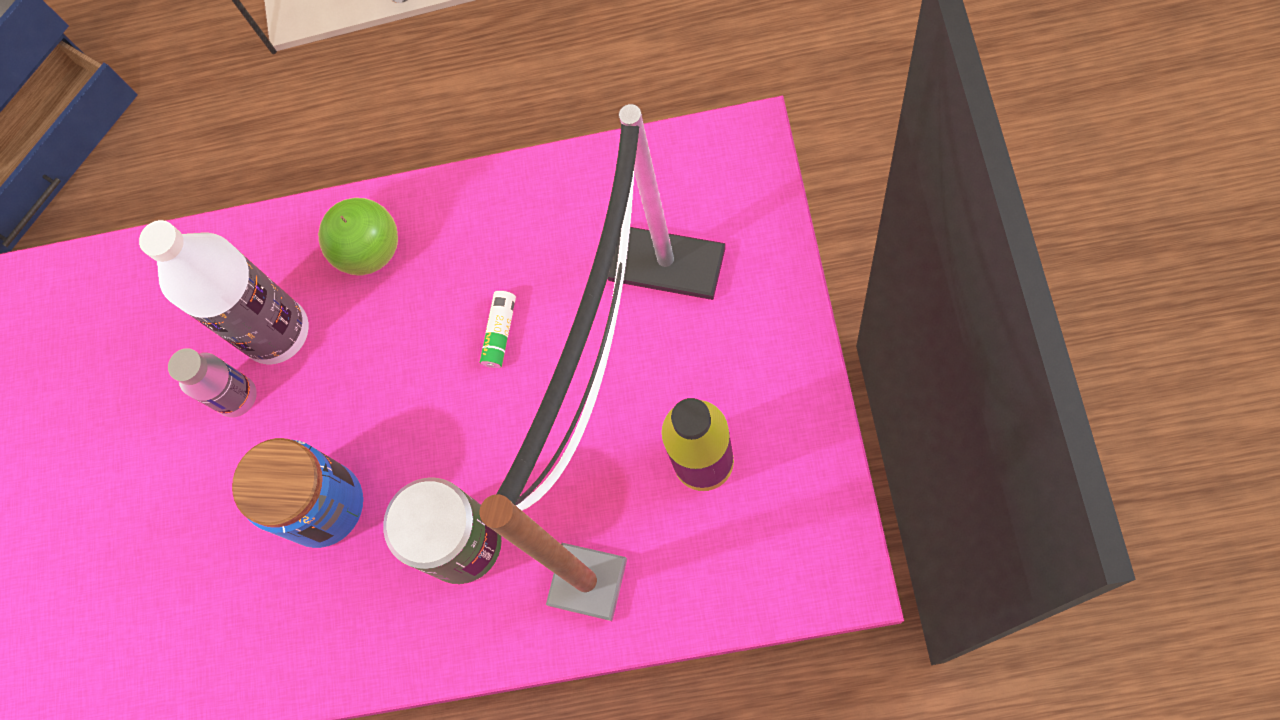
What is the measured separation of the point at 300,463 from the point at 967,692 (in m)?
1.21

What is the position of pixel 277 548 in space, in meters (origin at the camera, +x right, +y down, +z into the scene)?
(-0.330, 0.172, 1.045)

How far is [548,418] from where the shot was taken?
0.74m

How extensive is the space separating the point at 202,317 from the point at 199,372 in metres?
0.05

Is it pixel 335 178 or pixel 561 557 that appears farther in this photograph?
pixel 335 178

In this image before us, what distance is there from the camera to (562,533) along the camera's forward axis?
3.341 feet

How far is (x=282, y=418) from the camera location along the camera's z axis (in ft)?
3.56

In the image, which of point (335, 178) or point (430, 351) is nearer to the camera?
point (430, 351)

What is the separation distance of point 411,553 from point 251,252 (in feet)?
1.32

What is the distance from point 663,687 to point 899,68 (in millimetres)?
1179

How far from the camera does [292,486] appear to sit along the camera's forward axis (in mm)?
946

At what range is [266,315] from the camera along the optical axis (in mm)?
1027

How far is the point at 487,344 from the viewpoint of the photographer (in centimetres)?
106.1

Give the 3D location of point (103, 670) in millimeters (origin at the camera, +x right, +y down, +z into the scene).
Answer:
(-481, 278, 1029)

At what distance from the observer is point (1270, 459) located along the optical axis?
5.964 ft

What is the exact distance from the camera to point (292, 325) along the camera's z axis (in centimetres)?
107.5
